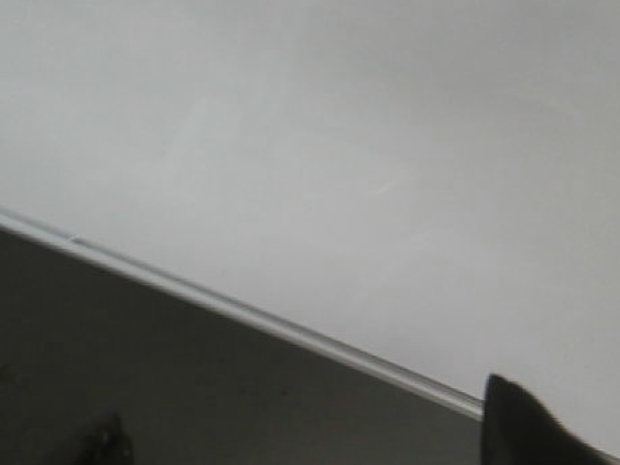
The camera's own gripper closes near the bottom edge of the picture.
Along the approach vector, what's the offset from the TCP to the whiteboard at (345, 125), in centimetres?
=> 24.8 cm
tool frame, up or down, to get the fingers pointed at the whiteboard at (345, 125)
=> up
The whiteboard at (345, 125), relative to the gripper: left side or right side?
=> right
